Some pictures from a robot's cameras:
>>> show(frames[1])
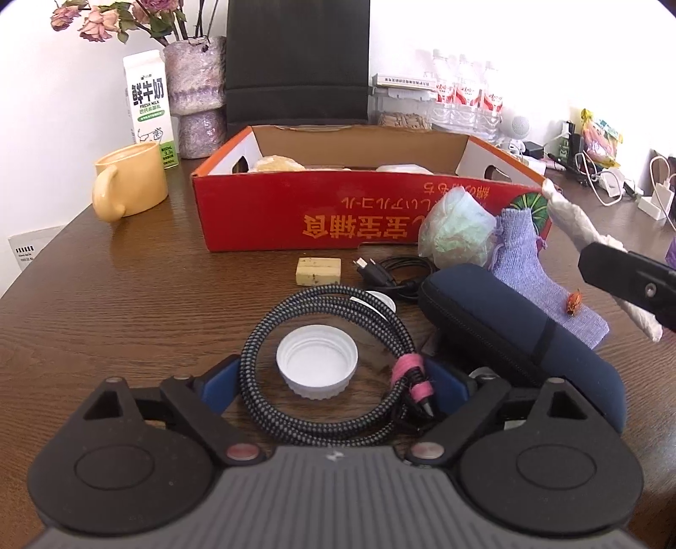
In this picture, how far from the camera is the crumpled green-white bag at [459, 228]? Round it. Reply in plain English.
Around 19cm.

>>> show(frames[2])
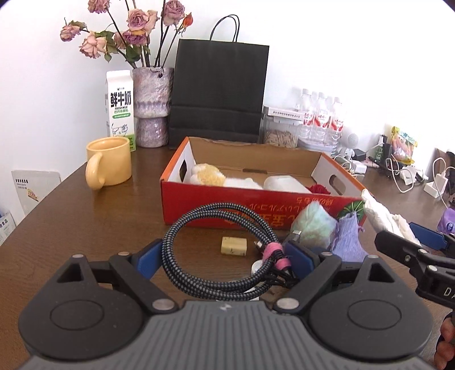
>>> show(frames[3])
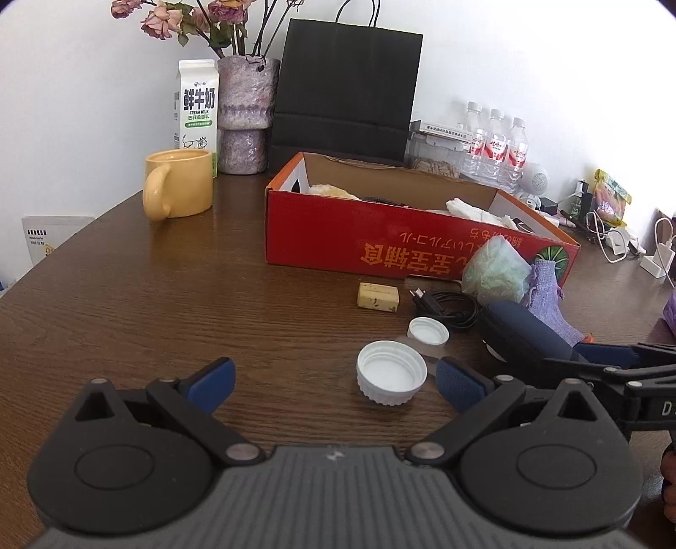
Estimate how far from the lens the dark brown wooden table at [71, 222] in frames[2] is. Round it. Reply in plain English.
It's about 26cm away.

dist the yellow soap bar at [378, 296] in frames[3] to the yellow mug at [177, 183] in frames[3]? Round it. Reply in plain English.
About 28cm.

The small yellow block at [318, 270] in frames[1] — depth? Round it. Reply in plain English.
Looks like 22cm.

